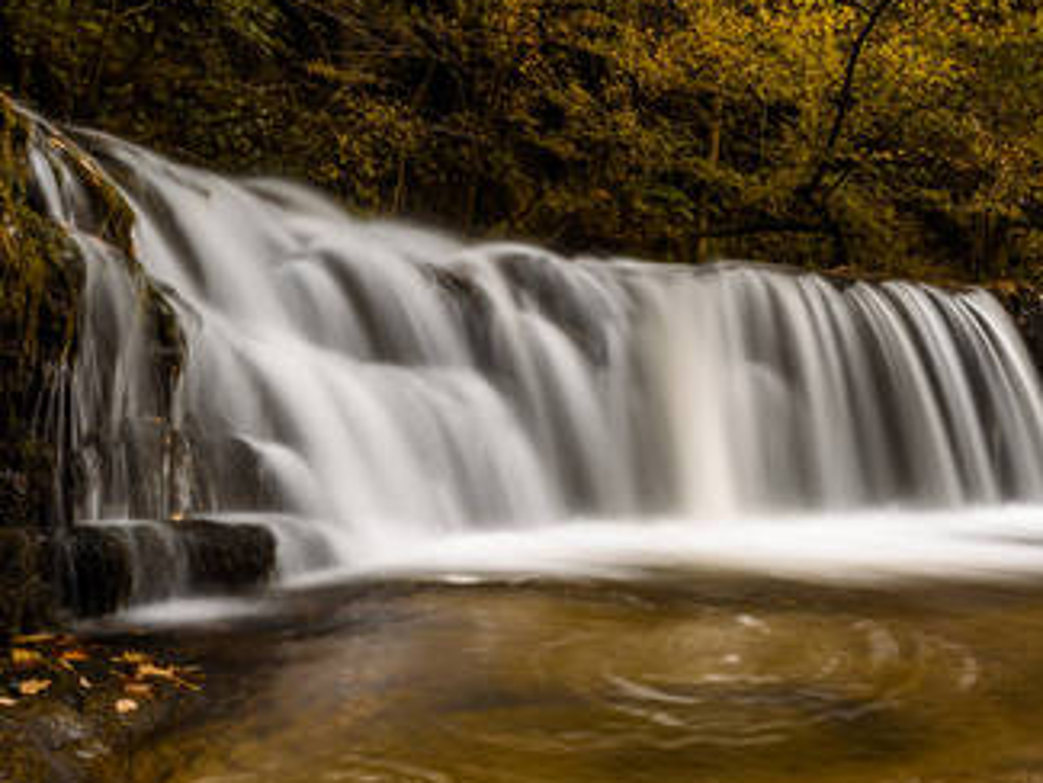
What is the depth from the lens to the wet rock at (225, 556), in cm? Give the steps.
Edge pixels: (184, 554), (275, 554)
Actual span across the line of sight ≈ 35.2 cm
Span in the image = 275 - 184 = 91 px
Focal length ≈ 960 px
Depth = focal length * actual span / span in the image = 960 * 35.2 / 91 = 371.3 cm
